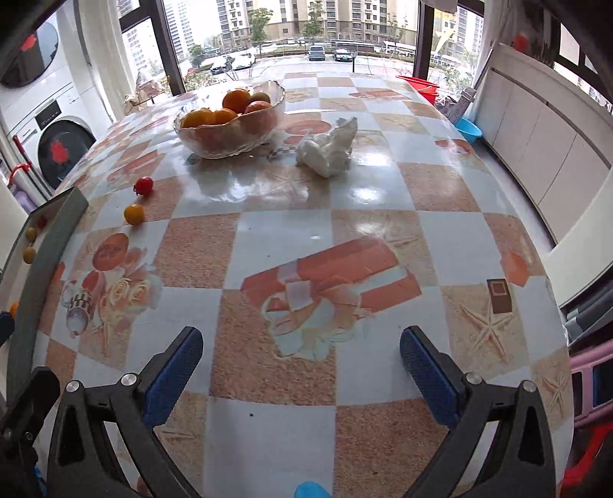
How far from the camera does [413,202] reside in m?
0.16

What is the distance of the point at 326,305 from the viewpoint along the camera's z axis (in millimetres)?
128

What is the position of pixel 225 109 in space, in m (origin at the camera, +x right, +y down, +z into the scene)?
(-0.081, -0.166, 0.209)

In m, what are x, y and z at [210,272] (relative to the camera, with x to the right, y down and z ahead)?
(-0.058, 0.007, 0.145)

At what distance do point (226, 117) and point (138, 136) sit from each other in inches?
10.12

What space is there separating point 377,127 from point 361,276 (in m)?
0.20

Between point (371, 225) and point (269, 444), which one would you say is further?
point (371, 225)

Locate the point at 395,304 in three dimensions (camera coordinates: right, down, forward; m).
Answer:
(0.054, 0.024, 0.124)

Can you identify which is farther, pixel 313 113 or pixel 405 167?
pixel 313 113

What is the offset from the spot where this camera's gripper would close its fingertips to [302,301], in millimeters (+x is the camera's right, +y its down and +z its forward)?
(0, -15, 1)

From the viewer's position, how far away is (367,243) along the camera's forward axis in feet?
0.48

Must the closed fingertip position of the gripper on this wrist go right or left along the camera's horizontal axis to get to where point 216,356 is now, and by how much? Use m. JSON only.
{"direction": "left", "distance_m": 0.047}

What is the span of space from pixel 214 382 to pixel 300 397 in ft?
0.15

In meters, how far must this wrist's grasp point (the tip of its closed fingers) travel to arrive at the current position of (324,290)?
0.02

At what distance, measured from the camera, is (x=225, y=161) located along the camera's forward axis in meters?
0.21

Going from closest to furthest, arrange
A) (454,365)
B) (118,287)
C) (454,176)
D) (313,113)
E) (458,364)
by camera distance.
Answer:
(454,365), (458,364), (118,287), (454,176), (313,113)

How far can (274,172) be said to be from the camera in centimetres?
19.5

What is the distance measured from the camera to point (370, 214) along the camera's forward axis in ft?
0.53

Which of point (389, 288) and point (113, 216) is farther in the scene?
point (113, 216)

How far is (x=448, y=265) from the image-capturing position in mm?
133

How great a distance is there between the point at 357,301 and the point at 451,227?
0.316 feet

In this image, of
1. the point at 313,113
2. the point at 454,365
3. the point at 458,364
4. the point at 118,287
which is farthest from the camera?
the point at 313,113

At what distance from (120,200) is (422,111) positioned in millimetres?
417

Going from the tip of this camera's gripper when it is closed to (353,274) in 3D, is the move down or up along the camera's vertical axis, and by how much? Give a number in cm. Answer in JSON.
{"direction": "up", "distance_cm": 2.9}

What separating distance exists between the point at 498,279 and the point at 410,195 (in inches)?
3.73

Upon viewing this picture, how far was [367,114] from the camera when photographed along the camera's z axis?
0.25 m

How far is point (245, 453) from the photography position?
0.284 feet
